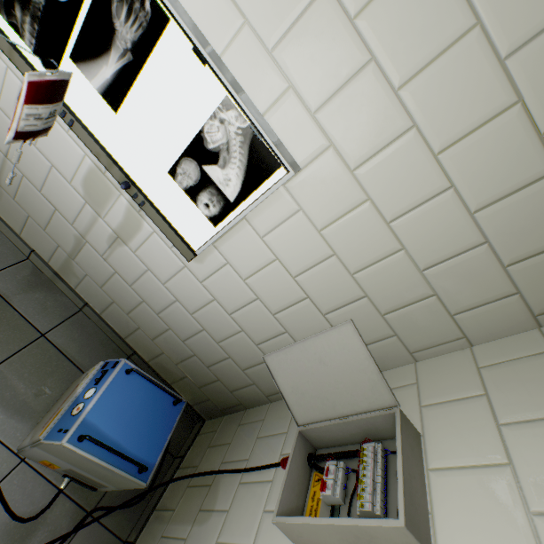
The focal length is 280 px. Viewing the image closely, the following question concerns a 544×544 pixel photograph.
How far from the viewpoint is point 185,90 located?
1.04 metres

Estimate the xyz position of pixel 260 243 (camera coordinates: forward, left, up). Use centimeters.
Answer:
(136, 5, 14)

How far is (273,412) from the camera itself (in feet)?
6.01

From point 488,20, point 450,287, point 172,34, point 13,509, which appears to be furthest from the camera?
point 13,509

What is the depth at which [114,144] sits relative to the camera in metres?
1.25

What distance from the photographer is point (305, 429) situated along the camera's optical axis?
1.30 meters

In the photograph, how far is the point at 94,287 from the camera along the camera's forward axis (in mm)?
1981

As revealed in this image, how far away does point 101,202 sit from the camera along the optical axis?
1580 mm

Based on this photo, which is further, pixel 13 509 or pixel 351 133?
pixel 13 509

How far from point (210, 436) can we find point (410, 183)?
2.10 metres

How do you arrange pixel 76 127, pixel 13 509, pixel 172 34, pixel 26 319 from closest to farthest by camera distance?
pixel 172 34
pixel 76 127
pixel 13 509
pixel 26 319

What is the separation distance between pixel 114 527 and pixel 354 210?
7.48 ft

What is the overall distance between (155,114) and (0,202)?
60.5 inches

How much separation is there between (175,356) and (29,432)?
2.83 feet

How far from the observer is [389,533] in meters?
0.81

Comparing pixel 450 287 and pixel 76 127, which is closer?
pixel 450 287

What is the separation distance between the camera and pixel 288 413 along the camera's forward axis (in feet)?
5.63

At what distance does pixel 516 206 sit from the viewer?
95cm

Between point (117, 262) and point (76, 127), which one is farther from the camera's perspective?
point (117, 262)

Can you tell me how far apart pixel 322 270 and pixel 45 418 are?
1.68 m

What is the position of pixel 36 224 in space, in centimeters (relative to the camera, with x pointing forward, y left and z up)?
(187, 153, 31)

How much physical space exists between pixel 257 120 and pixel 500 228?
950mm

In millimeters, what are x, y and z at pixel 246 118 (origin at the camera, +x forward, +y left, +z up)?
(1011, 91, 551)
